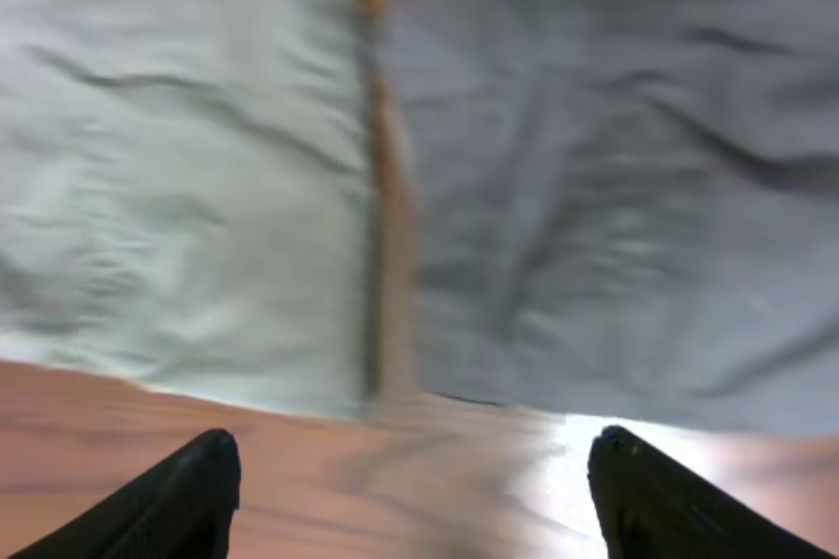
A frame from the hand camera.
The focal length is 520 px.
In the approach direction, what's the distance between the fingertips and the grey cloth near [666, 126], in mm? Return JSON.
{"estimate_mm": 176}

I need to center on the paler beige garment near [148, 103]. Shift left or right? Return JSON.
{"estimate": "left"}

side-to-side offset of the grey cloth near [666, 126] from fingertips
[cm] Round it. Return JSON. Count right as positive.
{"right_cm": 12}

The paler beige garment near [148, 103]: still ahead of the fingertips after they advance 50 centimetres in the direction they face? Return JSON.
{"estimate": false}

